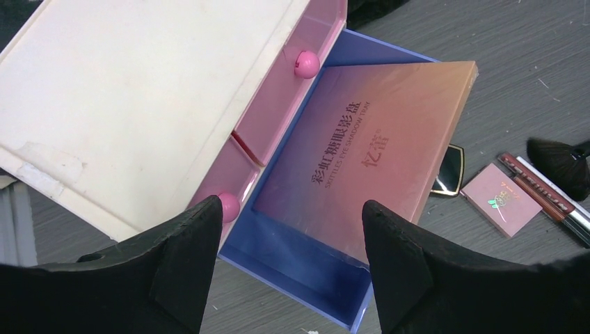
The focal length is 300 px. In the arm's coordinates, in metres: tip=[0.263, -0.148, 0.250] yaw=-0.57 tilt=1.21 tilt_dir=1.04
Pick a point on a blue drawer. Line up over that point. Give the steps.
Blue drawer: at (306, 269)
Where the gripper would land: (305, 231)
Gap right in the image ≈ -0.003 m
Gap up in the image ≈ -0.029 m
Image right, in the arm's axes = (cos(yaw), sin(yaw)) = (cos(-0.57), sin(-0.57)) = (0.842, -0.540)
Image up, in the arm's axes = (-sin(yaw), cos(yaw)) = (0.540, 0.842)
Move = gap right × image right + gap up × image up = -0.003 × (0.842, -0.540) + (-0.029) × (0.540, 0.842) = (-0.018, -0.023) m
New position = tip + move = (0.263, -0.148) + (-0.018, -0.023) = (0.245, -0.171) m
Distance to move = √((-0.018)² + (-0.023)²) = 0.029 m
Lined up before moving (within 0.02 m)? 0.029 ≥ 0.02, so no
